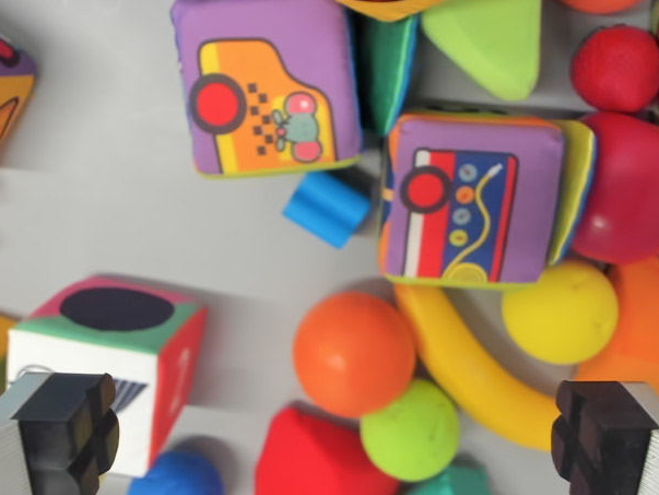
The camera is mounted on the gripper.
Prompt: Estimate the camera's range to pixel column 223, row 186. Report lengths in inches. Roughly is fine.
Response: It's about 13 in away.

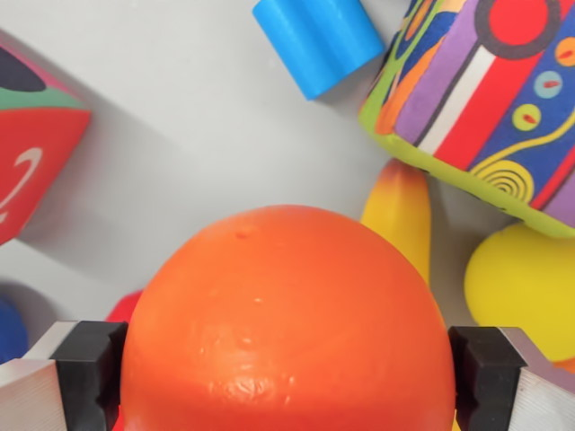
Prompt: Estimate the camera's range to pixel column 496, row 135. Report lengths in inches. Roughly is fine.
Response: It's about 5 in away.

